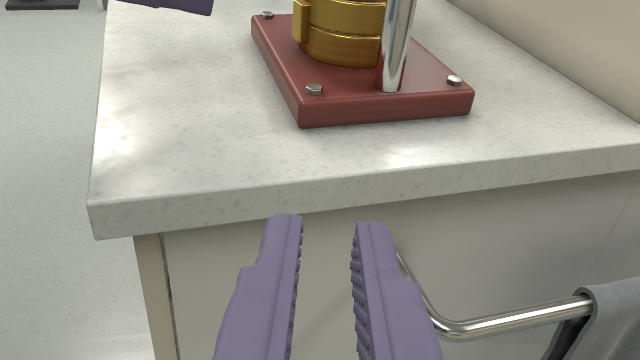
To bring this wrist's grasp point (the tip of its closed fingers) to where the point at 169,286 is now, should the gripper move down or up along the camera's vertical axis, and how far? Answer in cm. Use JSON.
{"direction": "down", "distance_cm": 6.6}

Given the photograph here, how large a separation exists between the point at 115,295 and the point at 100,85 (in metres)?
1.095

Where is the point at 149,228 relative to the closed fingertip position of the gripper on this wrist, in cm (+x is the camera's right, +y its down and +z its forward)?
(-11.0, 1.1, 15.3)

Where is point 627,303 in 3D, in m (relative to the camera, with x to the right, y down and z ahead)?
(0.240, 0.096, 0.395)

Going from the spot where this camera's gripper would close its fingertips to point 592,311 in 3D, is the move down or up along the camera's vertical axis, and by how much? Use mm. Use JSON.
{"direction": "down", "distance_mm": 82}

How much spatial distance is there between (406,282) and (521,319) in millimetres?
287

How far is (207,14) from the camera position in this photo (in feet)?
1.199

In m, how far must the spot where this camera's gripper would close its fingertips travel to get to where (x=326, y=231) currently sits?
0.230

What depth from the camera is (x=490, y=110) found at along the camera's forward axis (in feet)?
1.437

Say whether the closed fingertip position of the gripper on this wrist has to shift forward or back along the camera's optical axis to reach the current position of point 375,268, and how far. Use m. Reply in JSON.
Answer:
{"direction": "back", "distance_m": 0.033}

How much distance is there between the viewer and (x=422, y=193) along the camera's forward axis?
373 millimetres

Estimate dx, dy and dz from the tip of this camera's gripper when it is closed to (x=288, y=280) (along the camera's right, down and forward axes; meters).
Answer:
(-0.010, 0.005, -0.043)

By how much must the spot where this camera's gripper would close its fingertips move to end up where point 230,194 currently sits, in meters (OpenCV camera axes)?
(-0.059, -0.011, 0.156)

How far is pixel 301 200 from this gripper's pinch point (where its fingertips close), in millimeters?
177

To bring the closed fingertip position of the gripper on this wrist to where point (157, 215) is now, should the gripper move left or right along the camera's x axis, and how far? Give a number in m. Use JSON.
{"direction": "left", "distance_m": 0.104}

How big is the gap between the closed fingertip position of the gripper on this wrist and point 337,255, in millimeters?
253

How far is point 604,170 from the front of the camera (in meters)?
0.420

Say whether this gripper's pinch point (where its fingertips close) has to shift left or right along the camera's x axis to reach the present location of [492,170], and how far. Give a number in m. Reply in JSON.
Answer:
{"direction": "right", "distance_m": 0.127}

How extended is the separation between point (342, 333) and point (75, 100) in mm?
2119

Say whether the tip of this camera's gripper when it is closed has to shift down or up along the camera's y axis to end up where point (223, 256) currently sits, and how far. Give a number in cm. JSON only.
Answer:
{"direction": "down", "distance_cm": 3.7}
